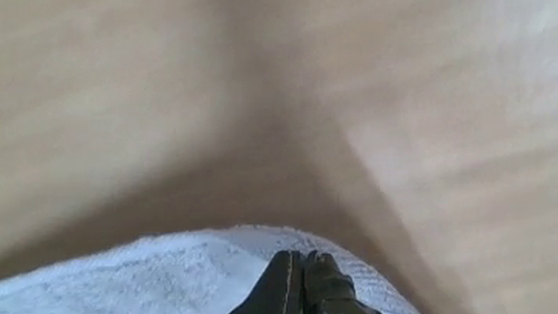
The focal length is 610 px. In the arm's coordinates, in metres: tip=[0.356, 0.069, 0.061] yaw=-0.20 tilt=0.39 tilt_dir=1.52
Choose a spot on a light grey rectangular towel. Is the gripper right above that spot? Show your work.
Light grey rectangular towel: pixel (146, 296)
Spot straight below the gripper: (315, 178)
Error right in the picture ≈ -0.056 m
Error up in the picture ≈ -0.040 m
Picture right, in the arm's axes = (cos(yaw), sin(yaw)) = (cos(-0.20), sin(-0.20)) = (0.980, -0.199)
Picture up, in the arm's axes = (-sin(yaw), cos(yaw)) = (0.199, 0.980)
Move = error right × picture right + error up × picture up = -0.056 × (0.980, -0.199) + (-0.040) × (0.199, 0.980) = (-0.063, -0.028) m
Goal = tip + move = (0.356, 0.069) + (-0.063, -0.028) = (0.293, 0.041) m
Distance to move = √((-0.063)² + (-0.028)²) = 0.069 m
Lined up (within 0.02 m)? 0.069 ≥ 0.02, so no
